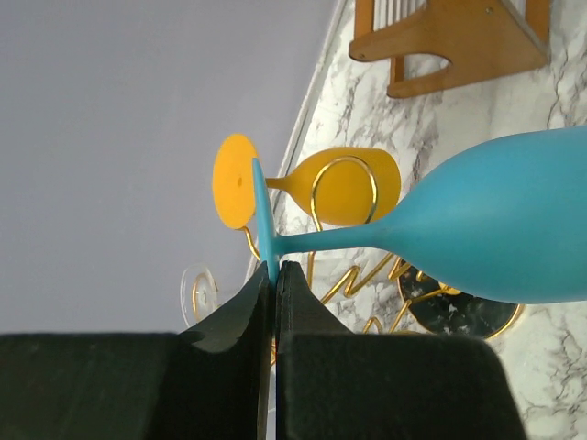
### Is it more than 4.8 cm from the camera to the spot at (241, 308)? Return a boolean.
true

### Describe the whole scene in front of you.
Your dark gripper is at the base of a blue stemmed glass, above a counter beside a plain grey wall. Behind it is a gold wire rack with a yellow-orange stemmed glass, and a clear glass is visible near the wall. A slatted wooden rack also stands on the counter.

### I want to know how far the point located at (514, 229) is from the spot at (241, 308). Measure in centimeters.
10.4

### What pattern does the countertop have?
White marble with grey veins

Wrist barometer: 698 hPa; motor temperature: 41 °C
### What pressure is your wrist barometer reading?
My wrist barometer is reading 698 hPa.

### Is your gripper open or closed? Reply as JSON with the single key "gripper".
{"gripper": "closed"}

### Estimate, in the real 3D scene, the distance from the spot at (115, 112) to the spot at (384, 186). Measure in centimeters.
38.8

### In this image, which is closer: the point located at (514, 229) or the spot at (308, 27)?
point located at (514, 229)

